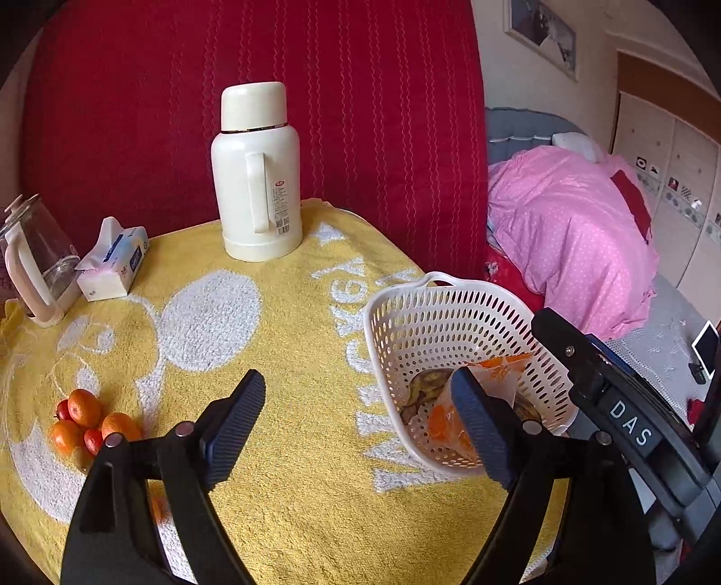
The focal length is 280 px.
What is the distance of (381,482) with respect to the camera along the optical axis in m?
0.175

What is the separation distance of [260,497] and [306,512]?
0.119 ft

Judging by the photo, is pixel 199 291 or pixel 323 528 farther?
pixel 199 291

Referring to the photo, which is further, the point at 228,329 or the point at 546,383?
the point at 228,329

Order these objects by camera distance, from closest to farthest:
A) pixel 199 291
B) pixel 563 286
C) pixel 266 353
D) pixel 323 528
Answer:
pixel 323 528 < pixel 266 353 < pixel 199 291 < pixel 563 286

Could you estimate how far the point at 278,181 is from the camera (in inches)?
12.54

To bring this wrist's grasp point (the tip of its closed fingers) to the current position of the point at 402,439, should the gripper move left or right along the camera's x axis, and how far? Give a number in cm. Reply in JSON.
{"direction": "right", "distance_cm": 2.5}

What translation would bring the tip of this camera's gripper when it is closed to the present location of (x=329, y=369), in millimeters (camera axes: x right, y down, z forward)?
(-26, 33, 123)

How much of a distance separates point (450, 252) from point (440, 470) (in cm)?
98.9

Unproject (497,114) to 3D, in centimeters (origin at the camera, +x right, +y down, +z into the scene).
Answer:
(71.7, -93.5, 106.0)

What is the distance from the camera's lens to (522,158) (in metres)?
1.094

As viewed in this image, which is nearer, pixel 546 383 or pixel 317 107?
pixel 546 383

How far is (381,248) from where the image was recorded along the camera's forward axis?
0.432 metres

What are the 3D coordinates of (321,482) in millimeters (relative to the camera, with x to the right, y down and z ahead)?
(-27, 139, 174)

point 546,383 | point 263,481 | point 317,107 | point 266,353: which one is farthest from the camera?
point 317,107

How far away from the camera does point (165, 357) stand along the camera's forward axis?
0.238 metres

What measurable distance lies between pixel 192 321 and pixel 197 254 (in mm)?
154

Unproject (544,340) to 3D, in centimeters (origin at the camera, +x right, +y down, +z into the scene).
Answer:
(10.2, 2.4, 12.5)

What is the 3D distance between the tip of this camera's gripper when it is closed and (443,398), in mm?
90

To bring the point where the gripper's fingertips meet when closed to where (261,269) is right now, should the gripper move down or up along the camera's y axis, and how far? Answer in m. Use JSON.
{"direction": "up", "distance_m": 0.072}

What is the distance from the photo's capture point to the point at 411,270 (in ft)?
1.291

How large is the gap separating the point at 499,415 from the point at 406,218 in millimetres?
879

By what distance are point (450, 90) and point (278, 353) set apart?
3.395 feet

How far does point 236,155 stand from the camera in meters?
0.279

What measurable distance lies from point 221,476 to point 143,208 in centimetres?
82.2

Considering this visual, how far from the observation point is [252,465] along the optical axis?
176 mm

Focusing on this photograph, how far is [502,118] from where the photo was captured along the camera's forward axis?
1077 mm
